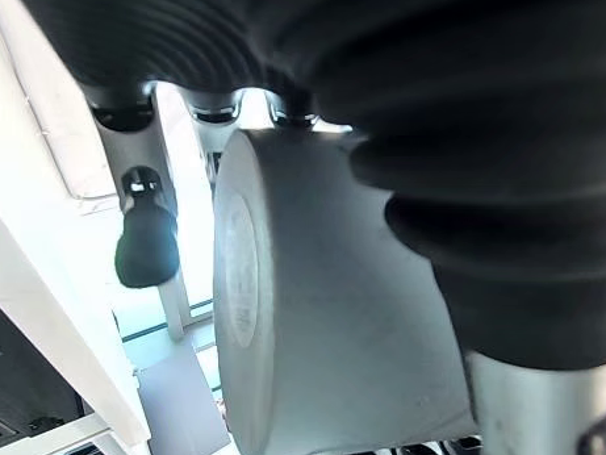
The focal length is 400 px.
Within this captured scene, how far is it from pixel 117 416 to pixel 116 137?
598 millimetres

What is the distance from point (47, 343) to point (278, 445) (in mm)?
361

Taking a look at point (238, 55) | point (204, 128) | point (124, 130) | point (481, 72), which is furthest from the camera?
point (204, 128)

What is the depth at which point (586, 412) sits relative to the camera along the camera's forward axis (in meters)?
0.07

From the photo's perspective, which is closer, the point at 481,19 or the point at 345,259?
the point at 481,19

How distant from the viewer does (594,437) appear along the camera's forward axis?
6.7 centimetres

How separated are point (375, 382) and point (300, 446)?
24 mm

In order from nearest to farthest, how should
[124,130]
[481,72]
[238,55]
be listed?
[481,72]
[238,55]
[124,130]

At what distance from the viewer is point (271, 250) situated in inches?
3.32

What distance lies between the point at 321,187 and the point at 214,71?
0.111ft

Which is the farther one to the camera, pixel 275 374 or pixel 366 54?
pixel 275 374

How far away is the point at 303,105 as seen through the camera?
10.8 cm

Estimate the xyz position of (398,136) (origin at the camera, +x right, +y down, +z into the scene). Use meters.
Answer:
(0.014, -0.014, 0.059)

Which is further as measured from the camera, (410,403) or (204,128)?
(204,128)

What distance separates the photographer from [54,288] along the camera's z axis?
0.34 meters

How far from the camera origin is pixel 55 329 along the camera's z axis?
36.1 cm

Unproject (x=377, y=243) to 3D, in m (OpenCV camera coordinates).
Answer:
(0.017, 0.004, 0.087)

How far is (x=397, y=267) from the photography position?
0.09 m

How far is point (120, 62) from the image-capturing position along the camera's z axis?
86mm

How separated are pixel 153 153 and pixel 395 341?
8.9 centimetres

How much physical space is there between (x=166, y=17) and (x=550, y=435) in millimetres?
103

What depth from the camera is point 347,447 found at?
3.70 inches

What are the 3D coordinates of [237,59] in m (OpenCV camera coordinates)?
(-0.014, -0.035, 0.086)
